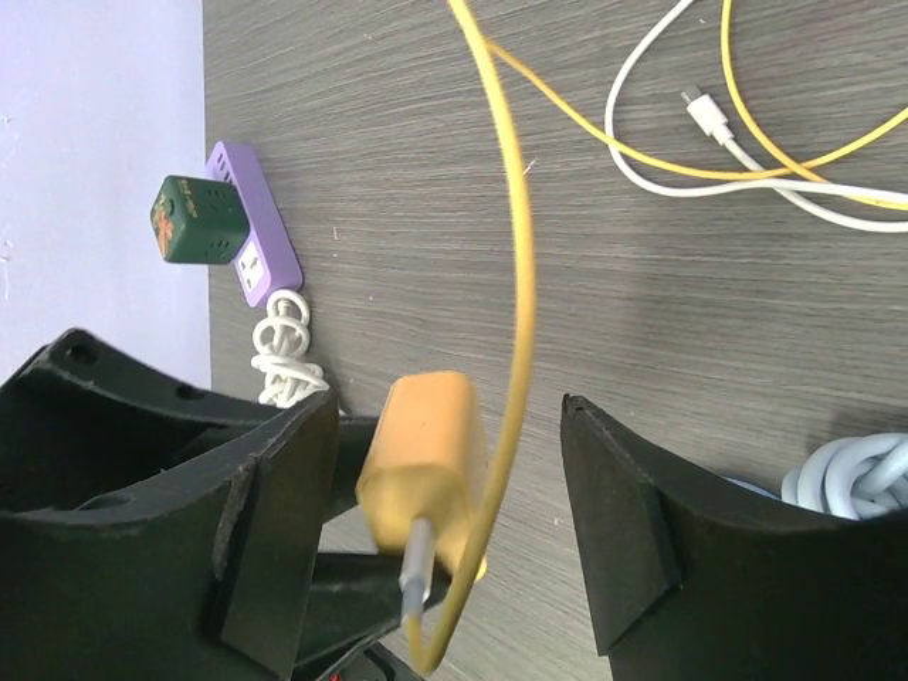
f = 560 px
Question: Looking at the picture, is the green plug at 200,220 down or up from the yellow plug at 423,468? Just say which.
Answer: up

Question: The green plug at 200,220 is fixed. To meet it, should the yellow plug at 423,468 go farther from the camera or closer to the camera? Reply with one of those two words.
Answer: farther

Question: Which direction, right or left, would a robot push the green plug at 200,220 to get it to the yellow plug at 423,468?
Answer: right

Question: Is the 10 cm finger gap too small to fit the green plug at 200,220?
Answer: no

